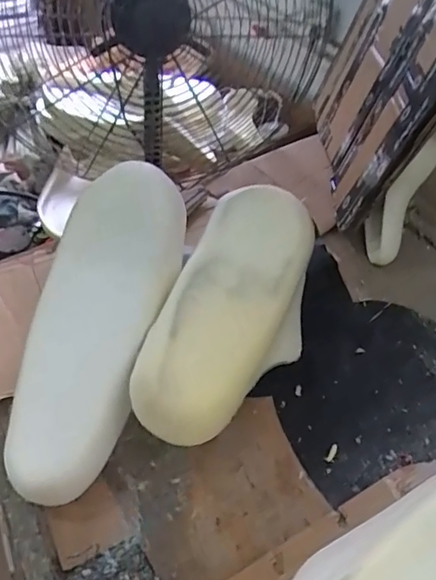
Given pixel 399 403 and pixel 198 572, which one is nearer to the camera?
pixel 198 572

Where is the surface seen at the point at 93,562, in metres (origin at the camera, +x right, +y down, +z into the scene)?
(-0.146, 0.320, 0.626)

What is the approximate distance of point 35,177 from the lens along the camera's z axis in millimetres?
1458

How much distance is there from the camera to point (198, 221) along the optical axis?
98.3 cm

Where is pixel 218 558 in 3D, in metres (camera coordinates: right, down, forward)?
(0.001, 0.319, 0.632)

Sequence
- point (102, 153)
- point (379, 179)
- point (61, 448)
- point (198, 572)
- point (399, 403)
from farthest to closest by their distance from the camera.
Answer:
point (102, 153) → point (379, 179) → point (399, 403) → point (61, 448) → point (198, 572)

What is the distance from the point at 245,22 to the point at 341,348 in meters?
0.677

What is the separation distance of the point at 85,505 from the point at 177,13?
846 mm

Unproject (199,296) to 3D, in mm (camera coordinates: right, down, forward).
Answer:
(-25, 9, 716)

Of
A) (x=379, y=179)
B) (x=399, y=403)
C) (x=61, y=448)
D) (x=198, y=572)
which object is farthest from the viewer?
(x=379, y=179)

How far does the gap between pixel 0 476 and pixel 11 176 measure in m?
1.021

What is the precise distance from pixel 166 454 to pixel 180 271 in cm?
25.0

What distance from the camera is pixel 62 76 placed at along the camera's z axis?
1.105m

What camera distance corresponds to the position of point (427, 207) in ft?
3.241

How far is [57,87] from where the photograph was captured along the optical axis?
1.165 meters

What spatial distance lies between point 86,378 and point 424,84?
68.4cm

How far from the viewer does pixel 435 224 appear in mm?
994

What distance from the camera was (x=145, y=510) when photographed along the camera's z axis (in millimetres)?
664

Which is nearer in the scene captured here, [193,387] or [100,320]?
[193,387]

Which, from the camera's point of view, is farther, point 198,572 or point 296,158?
point 296,158

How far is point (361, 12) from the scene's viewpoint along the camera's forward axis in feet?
4.041

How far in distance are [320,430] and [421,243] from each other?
0.458 metres

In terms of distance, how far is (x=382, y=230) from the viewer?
919mm
